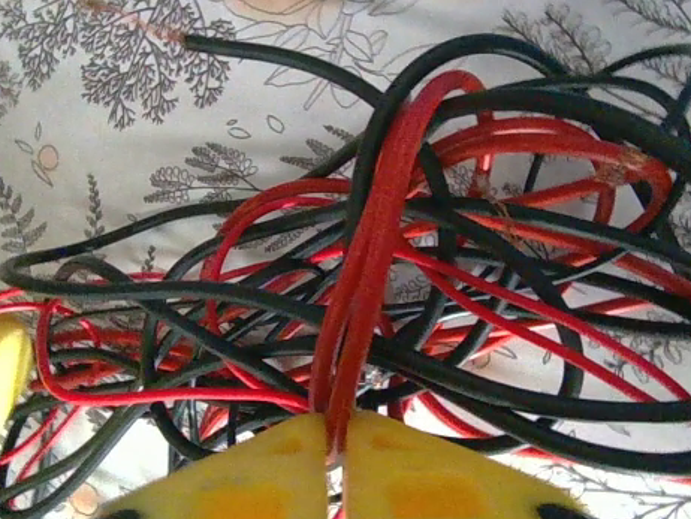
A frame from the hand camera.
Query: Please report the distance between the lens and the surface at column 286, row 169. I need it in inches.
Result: 5.7 in.
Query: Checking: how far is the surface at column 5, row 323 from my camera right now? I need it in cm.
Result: 13.8 cm.
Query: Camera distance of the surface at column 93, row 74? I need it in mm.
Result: 158 mm.
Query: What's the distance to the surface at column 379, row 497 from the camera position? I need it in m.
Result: 0.067 m.
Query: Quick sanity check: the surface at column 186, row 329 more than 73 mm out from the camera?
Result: Yep.
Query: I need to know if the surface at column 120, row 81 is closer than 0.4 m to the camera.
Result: Yep.
